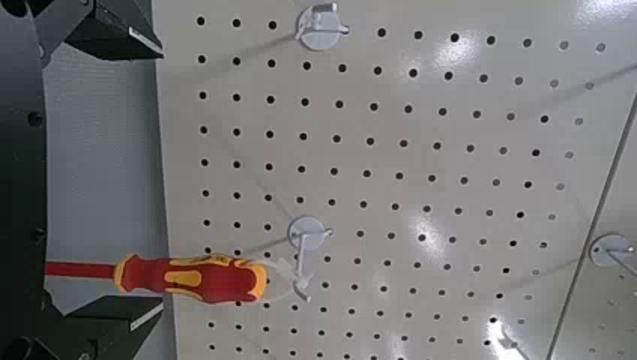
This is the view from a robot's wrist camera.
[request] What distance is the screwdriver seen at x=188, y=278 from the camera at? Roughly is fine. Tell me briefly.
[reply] Depth: 21 cm.
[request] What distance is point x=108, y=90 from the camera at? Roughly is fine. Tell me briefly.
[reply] Depth: 30 cm.
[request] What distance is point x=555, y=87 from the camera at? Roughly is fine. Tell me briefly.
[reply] Depth: 27 cm.
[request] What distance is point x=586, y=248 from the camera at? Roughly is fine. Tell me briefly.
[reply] Depth: 31 cm.
